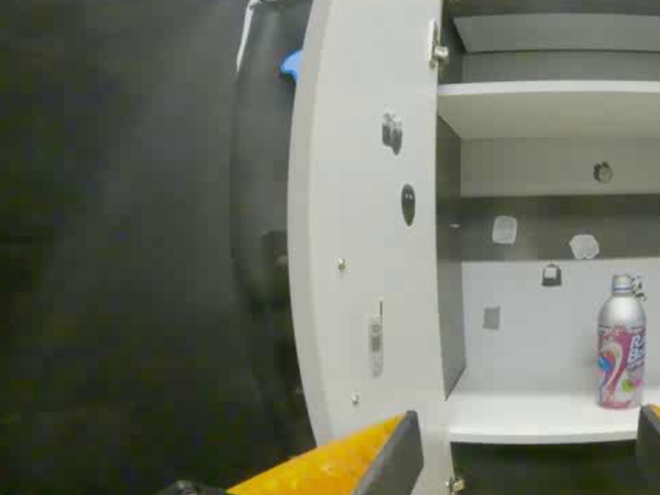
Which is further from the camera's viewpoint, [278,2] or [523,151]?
[278,2]

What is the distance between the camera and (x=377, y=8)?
278mm

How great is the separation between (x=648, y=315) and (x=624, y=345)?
21.2cm

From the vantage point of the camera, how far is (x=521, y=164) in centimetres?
63.1

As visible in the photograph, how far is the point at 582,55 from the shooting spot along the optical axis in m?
0.563

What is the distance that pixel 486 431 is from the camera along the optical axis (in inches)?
17.05

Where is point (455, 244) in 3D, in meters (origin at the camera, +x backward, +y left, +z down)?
(-0.639, -0.188, -0.006)

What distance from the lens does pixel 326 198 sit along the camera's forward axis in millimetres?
244

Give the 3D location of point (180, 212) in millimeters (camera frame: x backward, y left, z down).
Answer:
(-969, 352, -79)

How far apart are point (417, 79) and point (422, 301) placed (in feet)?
0.761

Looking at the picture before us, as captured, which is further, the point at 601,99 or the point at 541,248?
the point at 541,248

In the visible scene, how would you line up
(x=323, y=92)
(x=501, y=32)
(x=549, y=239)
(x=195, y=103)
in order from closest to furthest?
1. (x=323, y=92)
2. (x=501, y=32)
3. (x=549, y=239)
4. (x=195, y=103)

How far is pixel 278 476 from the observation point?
11.5 centimetres

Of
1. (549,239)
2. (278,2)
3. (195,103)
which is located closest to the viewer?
(549,239)

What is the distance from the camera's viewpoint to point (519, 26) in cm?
50.8

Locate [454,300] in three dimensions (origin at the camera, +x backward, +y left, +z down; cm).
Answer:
(-60.7, -17.5, 8.7)

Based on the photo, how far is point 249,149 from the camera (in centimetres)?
110.3

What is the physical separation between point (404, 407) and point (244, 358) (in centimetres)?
82.1

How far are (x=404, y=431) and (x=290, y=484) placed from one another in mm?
53

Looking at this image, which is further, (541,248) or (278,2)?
(278,2)

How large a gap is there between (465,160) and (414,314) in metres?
0.402

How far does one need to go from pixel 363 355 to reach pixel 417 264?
13.7 centimetres

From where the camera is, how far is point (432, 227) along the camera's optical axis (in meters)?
0.428
